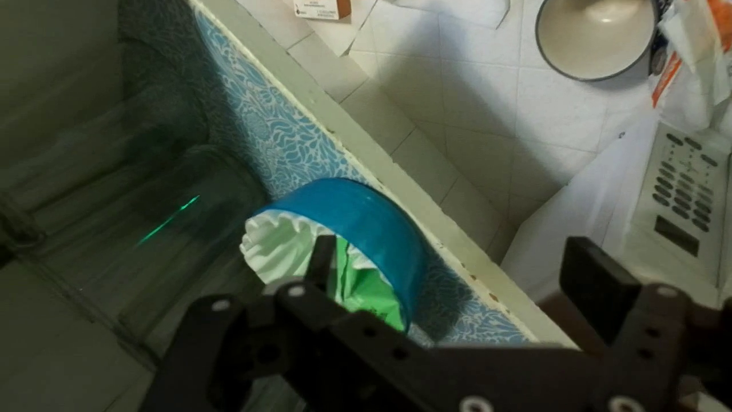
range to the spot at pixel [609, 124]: 52.2 centimetres
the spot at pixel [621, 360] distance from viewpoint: 8.2 centimetres
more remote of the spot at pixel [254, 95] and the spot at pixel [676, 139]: the spot at pixel [676, 139]
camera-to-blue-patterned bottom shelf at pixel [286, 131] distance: 26.4 centimetres
